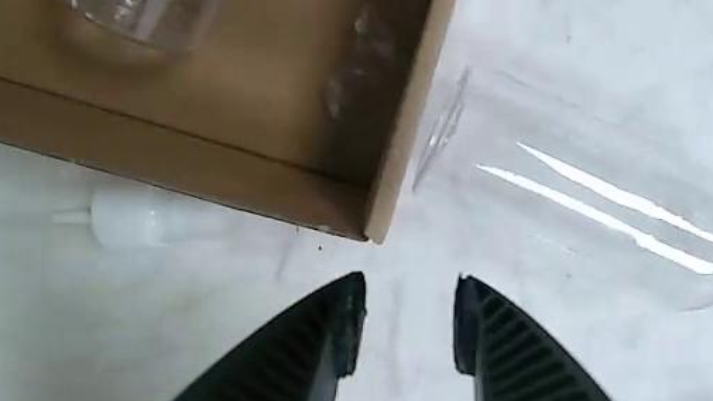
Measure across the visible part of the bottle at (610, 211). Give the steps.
Physical span ≈ 4.5 cm
Opposite edges: (585, 268), (643, 141)
Span in pixels = √((643 - 585)² + (268 - 141)²) = 140 px
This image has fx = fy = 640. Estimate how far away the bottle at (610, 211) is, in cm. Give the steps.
Depth = focal length · physical span / span in pixels = 640 · 4.5 / 140 = 20.6 cm
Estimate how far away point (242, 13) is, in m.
0.194
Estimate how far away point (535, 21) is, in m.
0.191
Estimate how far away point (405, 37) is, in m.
0.193
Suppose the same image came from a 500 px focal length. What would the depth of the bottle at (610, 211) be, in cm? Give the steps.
Depth = focal length · physical span / span in pixels = 500 · 4.5 / 140 = 16.1 cm
